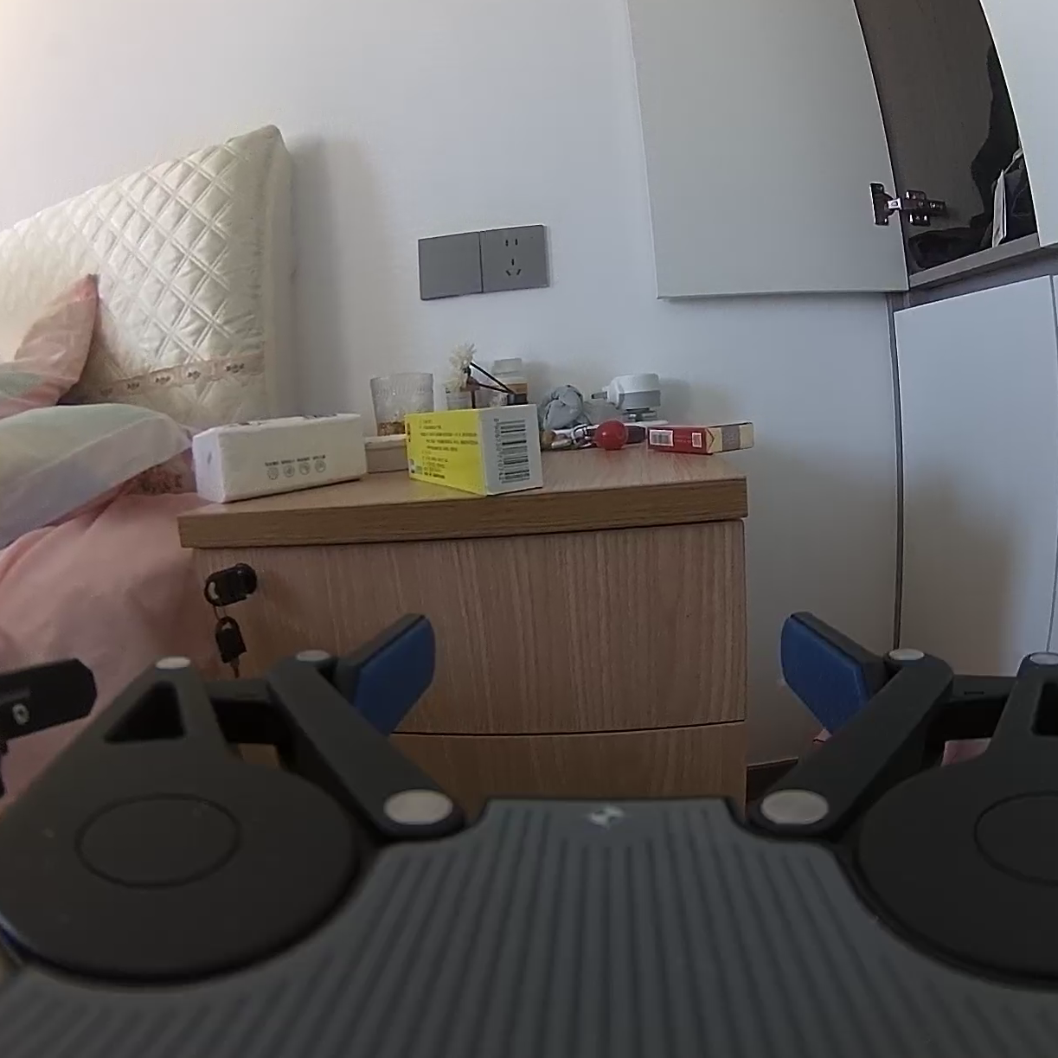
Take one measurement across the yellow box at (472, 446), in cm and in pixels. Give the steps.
Actual size ≈ 5.2 cm
Edges: (470, 410), (475, 493)
Size in the image = √((475 - 470)² + (493 - 410)²) = 83 px
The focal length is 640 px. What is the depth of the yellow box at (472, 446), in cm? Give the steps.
Distance from the camera = focal length · actual size / size in the image = 640 · 5.2 / 83 = 40.1 cm
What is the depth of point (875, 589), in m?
0.892
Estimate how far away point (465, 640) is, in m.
0.410
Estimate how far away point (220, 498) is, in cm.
43.8
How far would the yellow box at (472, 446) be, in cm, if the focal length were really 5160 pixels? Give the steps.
Distance from the camera = focal length · actual size / size in the image = 5160 · 5.2 / 83 = 323.3 cm
